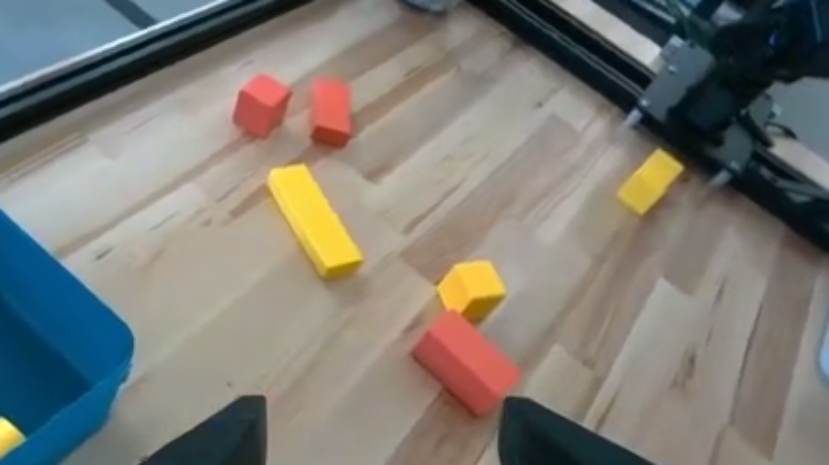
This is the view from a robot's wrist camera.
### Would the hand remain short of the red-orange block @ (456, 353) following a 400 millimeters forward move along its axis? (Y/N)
N

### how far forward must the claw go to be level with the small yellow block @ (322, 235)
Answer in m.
0.325 meters

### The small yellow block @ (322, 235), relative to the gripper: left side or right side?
left

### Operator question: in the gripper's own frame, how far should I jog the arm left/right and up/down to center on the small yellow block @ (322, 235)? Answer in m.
left: 0.021 meters / down: 0.037 meters

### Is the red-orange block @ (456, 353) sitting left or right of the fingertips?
right

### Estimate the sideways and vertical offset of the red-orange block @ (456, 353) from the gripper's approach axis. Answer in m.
right: 0.062 meters / down: 0.096 meters

